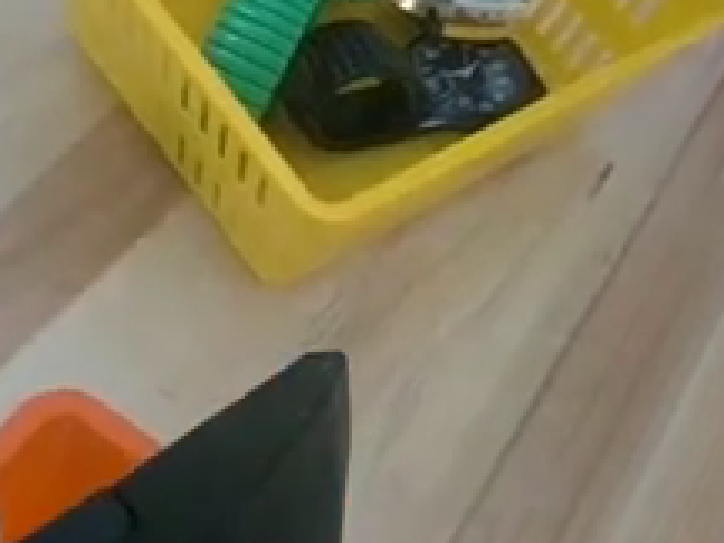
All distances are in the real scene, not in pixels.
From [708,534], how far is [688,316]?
0.06 metres

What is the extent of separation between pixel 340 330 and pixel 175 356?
0.130 ft

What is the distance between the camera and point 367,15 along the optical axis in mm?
301

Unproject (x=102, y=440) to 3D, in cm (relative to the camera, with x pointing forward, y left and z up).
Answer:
(17.4, 3.9, -2.6)

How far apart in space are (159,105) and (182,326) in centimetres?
5.1

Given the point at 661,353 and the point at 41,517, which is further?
the point at 661,353

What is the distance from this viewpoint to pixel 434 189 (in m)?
0.23

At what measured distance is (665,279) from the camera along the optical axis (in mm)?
303

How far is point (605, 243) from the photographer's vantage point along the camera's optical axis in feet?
1.00

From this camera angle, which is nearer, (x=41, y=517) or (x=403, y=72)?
(x=41, y=517)

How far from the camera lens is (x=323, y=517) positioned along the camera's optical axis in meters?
0.09

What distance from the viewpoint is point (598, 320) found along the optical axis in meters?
0.29

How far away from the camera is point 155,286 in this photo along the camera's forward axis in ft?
0.84

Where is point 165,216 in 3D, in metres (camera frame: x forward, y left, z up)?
(0.265, 0.046, 0.014)

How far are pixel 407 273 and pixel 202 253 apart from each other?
5.1cm

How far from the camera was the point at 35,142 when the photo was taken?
0.866 feet

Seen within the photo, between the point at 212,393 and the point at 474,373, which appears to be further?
the point at 474,373
